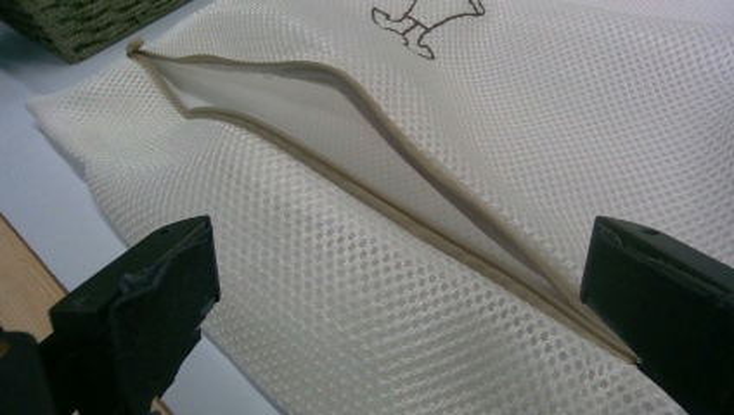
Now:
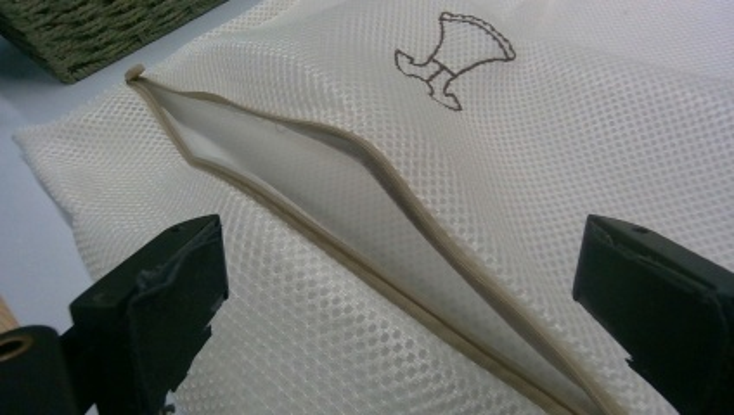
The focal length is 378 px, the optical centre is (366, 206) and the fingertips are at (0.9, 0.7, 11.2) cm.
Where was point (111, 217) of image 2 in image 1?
[120, 161]
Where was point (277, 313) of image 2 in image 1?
[289, 232]
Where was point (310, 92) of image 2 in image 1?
[293, 39]
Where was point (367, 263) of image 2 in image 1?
[361, 182]
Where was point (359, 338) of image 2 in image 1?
[362, 248]
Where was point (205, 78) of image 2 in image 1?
[199, 43]
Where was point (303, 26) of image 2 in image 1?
out of view
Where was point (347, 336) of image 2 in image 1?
[351, 247]
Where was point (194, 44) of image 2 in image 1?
[188, 18]
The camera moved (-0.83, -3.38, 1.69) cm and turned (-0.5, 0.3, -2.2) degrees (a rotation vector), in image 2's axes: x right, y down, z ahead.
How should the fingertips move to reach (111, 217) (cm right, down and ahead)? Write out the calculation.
Match in image 1: (120, 161)
Lens distortion: small
Without the rotation = (120, 161) rotated by (0.5, -0.3, 2.2) degrees = (119, 148)
Parallax in y = 148 - 217 = -69 px
Pixels from centre = 148 - 206 = -58 px
Depth = (focal length * move down - pixels from centre * move ahead) / parallax = (378 * (-3.38) - (-58) * 1.69) / (-69) = (-1277.64 - (-98.02)) / (-69) = -1179.62 / (-69) = 17.1 cm
Right of the camera = (x - centre x) * depth / focal length = (111 - 366) * 17.1 / 378 = -11.5 cm
Down from the camera = (y - centre y) * depth / focal length = (217 - 206) * 17.1 / 378 = 0.5 cm
From the fingertips = (right, down, depth) - fingertips = (-11.5, 0.5, 17.1) - (0.9, 0.7, 11.2) = (-12.4, -0.2, 5.9) cm
If I closed now, would that point be between the fingertips? no
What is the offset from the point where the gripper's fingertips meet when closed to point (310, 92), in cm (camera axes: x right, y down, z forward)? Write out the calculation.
Match in image 1: (293, 39)
Lens distortion: small
Without the rotation = (293, 39) rotated by (0.5, -0.3, 2.2) degrees = (297, 32)
Parallax in y = 32 - 92 = -60 px
Pixels from centre = 32 - 206 = -174 px
Depth = (focal length * move down - pixels from centre * move ahead) / parallax = (378 * (-3.38) - (-174) * 1.69) / (-60) = (-1277.64 - (-294.06)) / (-60) = -983.58 / (-60) = 16.4 cm
Right of the camera = (x - centre x) * depth / focal length = (310 - 366) * 16.4 / 378 = -2.4 cm
Down from the camera = (y - centre y) * depth / focal length = (92 - 206) * 16.4 / 378 = -4.9 cm
From the fingertips = (right, down, depth) - fingertips = (-2.4, -4.9, 16.4) - (0.9, 0.7, 11.2) = (-3.3, -5.6, 5.2) cm
If I closed now, would that point be between the fingertips? no
